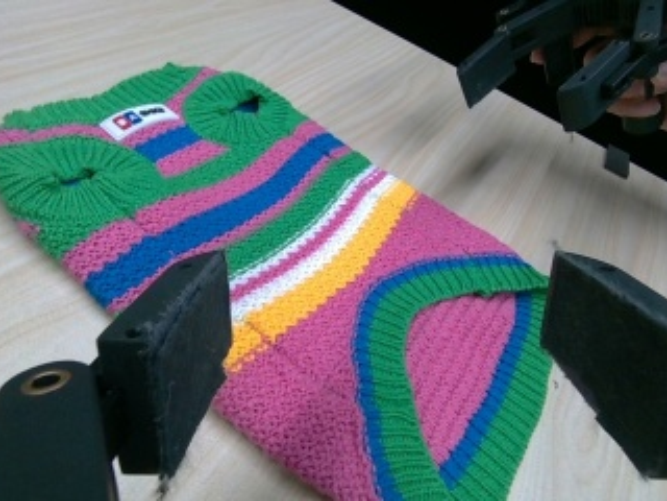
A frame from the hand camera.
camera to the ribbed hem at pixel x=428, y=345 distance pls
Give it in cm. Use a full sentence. The z-distance from the camera to the ribbed hem at pixel x=428, y=345 is 19.1 cm.
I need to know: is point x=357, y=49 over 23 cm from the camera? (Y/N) Y
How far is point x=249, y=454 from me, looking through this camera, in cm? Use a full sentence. Measured from the camera, point x=249, y=454 is 15.0 cm away.
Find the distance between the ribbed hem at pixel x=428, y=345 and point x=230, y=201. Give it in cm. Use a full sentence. The real-world distance between the ribbed hem at pixel x=428, y=345 and point x=230, y=201 is approximately 11.1 cm.
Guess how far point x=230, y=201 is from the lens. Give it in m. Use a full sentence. In this image, the depth of point x=230, y=201 is roughly 0.214 m.
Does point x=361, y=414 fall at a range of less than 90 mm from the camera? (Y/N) N
